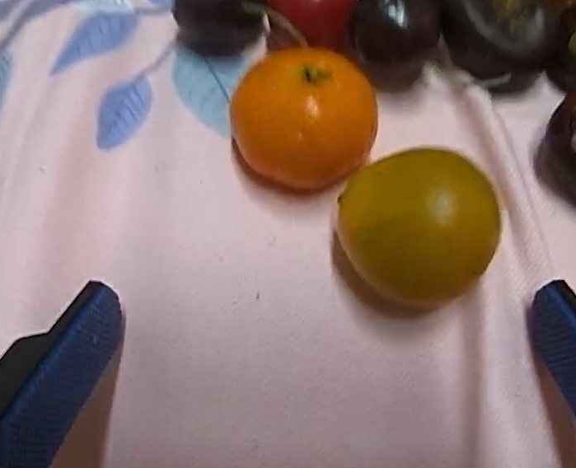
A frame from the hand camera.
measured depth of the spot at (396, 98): 14.6cm.
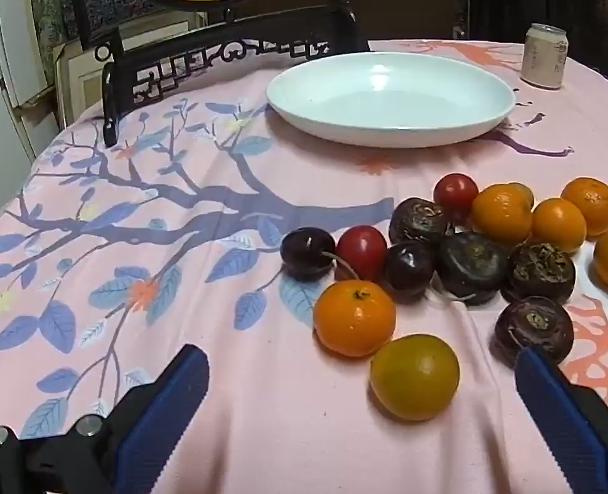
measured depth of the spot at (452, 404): 14.5cm.
